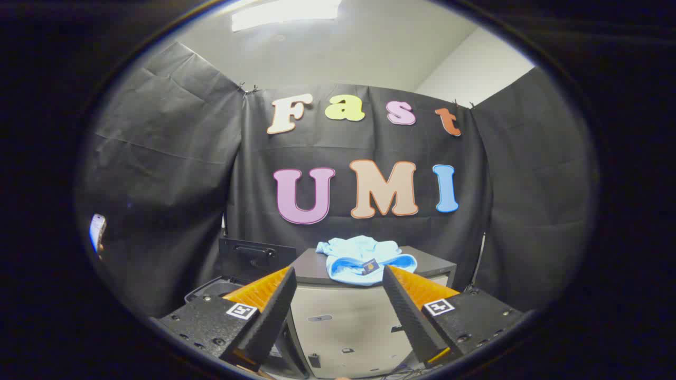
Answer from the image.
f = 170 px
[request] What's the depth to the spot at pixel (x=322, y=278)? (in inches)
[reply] 11.5 inches
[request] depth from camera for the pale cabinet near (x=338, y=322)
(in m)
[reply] 0.279 meters
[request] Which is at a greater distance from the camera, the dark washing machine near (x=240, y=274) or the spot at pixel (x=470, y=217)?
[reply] the spot at pixel (x=470, y=217)
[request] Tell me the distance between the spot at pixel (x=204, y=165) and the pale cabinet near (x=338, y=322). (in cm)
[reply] 81.6 centimeters
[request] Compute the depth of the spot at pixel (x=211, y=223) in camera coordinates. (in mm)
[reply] 616 millimeters
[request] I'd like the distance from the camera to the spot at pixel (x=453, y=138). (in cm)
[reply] 85.2 centimeters
